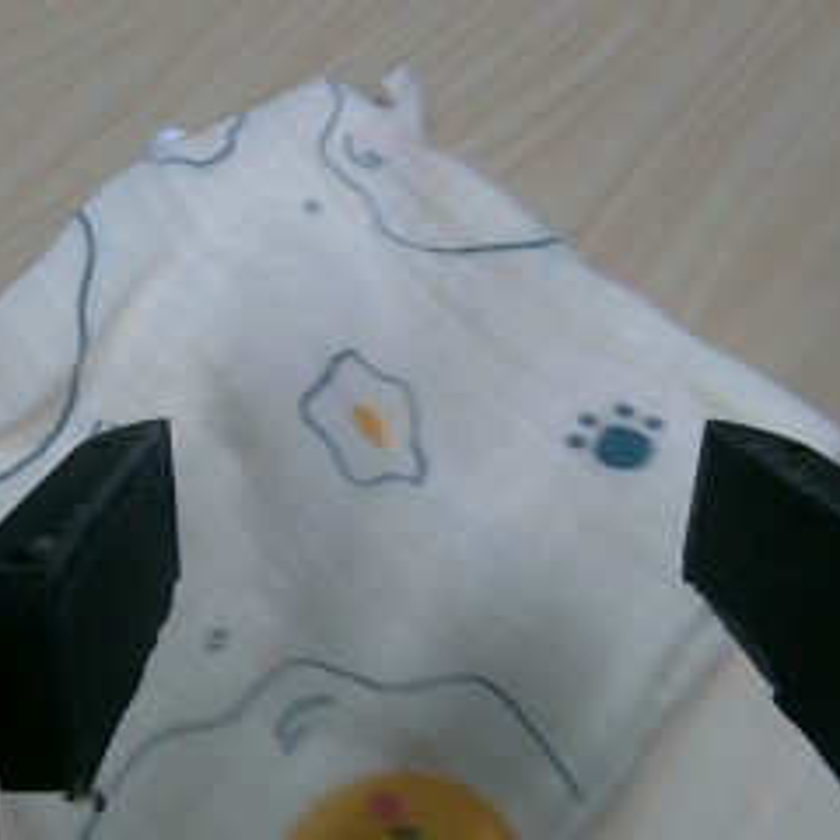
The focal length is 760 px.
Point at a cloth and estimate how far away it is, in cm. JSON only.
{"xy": [442, 638], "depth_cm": 14.2}
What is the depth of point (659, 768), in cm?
13.0
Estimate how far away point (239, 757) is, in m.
0.130
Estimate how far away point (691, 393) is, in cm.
17.1
